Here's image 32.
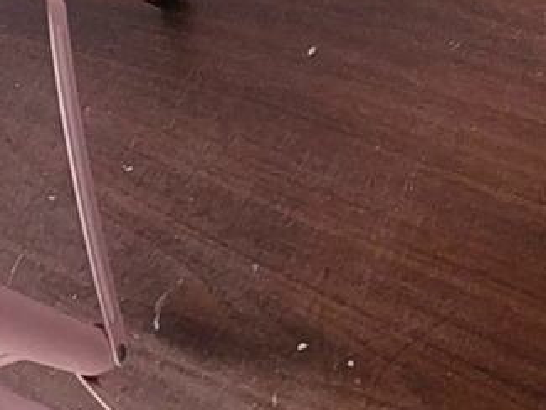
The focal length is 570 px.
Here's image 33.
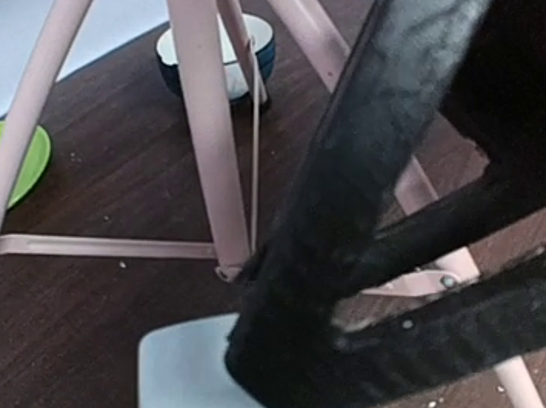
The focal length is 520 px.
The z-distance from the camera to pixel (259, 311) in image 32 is 243 millimetres.
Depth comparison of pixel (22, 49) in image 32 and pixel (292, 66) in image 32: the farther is pixel (22, 49) in image 32.
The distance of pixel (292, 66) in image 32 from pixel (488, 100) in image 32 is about 101 millimetres.
